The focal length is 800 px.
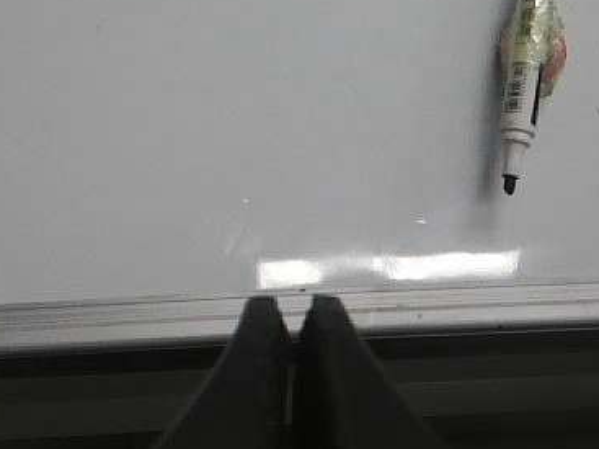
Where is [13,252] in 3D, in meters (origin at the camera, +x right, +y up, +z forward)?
(-0.116, -0.011, 0.332)

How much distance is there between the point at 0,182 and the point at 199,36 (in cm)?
10.4

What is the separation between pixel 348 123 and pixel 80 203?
119mm

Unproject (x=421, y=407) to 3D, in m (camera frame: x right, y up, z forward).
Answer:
(0.056, -0.082, 0.381)

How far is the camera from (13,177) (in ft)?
1.10

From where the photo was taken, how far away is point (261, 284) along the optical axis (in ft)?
1.12

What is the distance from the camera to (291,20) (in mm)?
355

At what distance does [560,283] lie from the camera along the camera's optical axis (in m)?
0.35

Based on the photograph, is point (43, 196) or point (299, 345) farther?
point (43, 196)

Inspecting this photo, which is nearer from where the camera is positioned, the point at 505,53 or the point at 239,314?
the point at 239,314

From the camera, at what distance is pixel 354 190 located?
0.35 metres

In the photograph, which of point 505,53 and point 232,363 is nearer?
point 232,363

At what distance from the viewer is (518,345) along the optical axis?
35.3cm

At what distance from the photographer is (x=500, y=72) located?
361mm

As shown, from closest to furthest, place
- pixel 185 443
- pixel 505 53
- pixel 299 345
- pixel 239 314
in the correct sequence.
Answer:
pixel 185 443, pixel 299 345, pixel 239 314, pixel 505 53

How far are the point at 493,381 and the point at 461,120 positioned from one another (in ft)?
0.38

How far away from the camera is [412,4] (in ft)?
1.18

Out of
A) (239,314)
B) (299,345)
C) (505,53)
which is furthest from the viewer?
(505,53)

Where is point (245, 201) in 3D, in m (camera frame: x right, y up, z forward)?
(-0.023, 0.010, 0.343)

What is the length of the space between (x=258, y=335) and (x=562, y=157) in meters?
0.29

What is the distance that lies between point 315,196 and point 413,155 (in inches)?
1.87

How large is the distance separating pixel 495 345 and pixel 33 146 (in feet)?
0.70

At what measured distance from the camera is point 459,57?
14.19 inches
